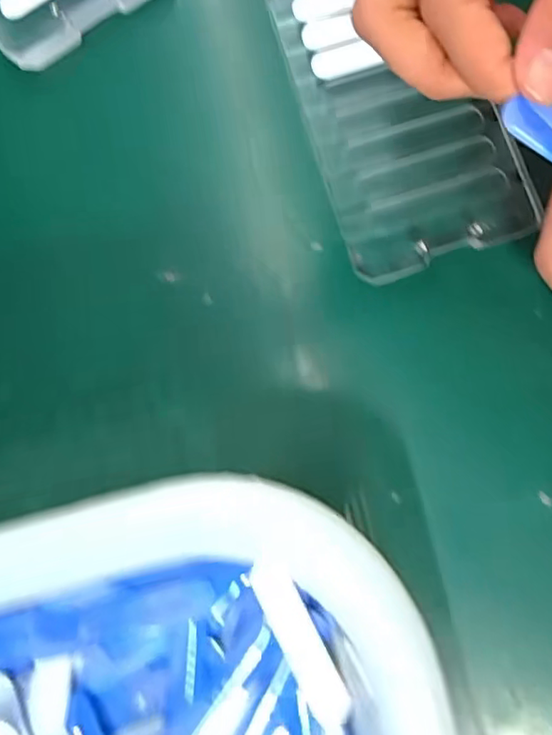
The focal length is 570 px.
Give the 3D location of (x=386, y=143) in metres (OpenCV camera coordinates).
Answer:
(0.040, -0.082, 0.183)

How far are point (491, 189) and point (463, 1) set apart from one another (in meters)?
0.078

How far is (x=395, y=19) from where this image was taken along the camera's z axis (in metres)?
0.132

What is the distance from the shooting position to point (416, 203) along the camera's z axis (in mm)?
186

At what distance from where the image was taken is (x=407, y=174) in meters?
0.184

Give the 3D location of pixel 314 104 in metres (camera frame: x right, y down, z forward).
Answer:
(0.014, -0.099, 0.188)

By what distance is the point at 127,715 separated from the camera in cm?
20.0

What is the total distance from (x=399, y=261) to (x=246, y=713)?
0.435 feet

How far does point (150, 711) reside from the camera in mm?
199

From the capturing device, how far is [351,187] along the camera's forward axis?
0.187 metres

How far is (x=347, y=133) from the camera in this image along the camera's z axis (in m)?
0.183

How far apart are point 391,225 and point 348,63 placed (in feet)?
0.201

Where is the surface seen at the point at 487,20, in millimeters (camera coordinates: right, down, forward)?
(52, -87, 116)

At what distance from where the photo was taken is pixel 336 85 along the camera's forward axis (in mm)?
182

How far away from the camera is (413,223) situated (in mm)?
188
